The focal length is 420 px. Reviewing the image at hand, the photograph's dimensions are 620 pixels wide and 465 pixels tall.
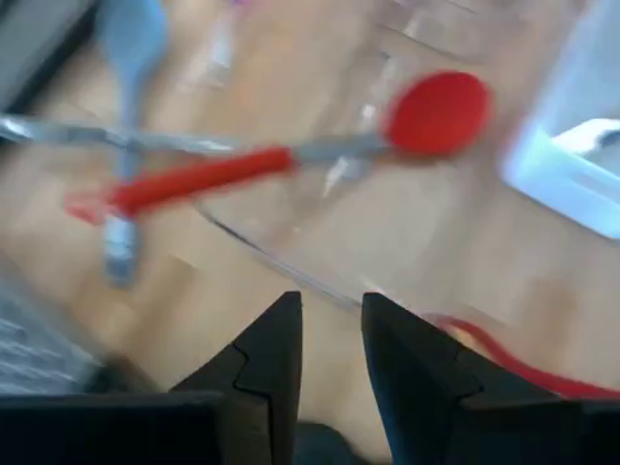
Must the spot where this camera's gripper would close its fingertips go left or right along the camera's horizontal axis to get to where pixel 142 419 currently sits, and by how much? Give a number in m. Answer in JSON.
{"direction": "left", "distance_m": 0.020}

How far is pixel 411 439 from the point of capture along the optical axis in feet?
0.25

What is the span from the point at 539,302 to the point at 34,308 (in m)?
0.37

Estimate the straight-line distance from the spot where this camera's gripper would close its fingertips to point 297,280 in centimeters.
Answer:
22.5

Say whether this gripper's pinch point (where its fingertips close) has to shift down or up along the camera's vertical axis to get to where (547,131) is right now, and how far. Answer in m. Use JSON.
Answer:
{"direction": "up", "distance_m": 0.090}

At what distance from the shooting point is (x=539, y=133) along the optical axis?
0.30m

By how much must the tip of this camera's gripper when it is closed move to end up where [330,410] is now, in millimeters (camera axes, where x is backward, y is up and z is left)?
(-198, -111, -8)

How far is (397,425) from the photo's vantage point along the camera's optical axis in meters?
0.08

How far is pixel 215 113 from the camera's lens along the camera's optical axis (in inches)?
14.65

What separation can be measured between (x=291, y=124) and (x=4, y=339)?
267mm

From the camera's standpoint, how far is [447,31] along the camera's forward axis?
40.4 cm

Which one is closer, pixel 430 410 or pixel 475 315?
pixel 430 410

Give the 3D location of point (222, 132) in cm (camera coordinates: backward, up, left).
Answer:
(-36.8, 8.8, 7.7)

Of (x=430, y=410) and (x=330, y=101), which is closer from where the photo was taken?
(x=430, y=410)

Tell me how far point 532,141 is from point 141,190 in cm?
27.0

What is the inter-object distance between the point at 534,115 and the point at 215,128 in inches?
11.20

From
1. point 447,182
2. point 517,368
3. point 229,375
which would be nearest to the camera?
point 229,375

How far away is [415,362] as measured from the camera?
71mm

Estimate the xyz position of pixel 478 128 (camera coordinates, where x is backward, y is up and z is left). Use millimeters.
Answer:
(-361, 89, -143)

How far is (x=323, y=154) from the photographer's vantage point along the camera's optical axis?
29.0 cm

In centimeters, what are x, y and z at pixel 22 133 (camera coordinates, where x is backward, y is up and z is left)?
(-32.1, 7.8, 22.8)

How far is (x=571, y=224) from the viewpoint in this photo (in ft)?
1.16

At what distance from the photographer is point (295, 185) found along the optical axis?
35.6cm

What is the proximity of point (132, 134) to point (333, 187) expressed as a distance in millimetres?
176

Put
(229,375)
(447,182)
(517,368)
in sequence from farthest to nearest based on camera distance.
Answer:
(447,182), (517,368), (229,375)

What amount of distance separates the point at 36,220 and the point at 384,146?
293mm

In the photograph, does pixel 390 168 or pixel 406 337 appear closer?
pixel 406 337
